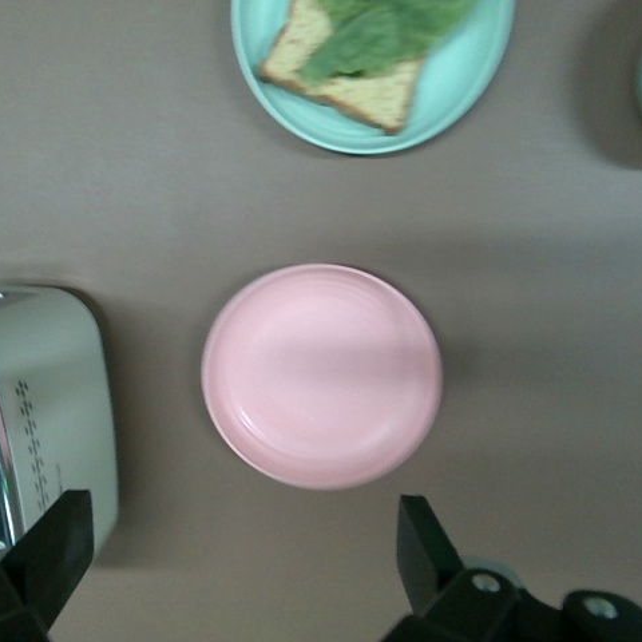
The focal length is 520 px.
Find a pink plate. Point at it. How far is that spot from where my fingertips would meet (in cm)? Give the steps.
Where the fingertips would meet: pixel (245, 522), depth ≈ 16.4 cm
Pink plate: pixel (323, 360), depth ≈ 45.5 cm
Ahead = object depth − fingertip depth = 45.5 − 16.4 = 29.1 cm
Right of the fingertips ≈ 4.9 cm
Down from the fingertips ≈ -3.3 cm
Distance = √(ahead² + right² + down²) = √(29.1² + 4.9² + (-3.3)²) = 29.7 cm
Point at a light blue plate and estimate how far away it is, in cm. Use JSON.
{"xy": [459, 67], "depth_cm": 38.7}
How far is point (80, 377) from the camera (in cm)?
40.3
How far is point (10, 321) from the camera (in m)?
0.35
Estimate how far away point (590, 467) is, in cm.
46.1
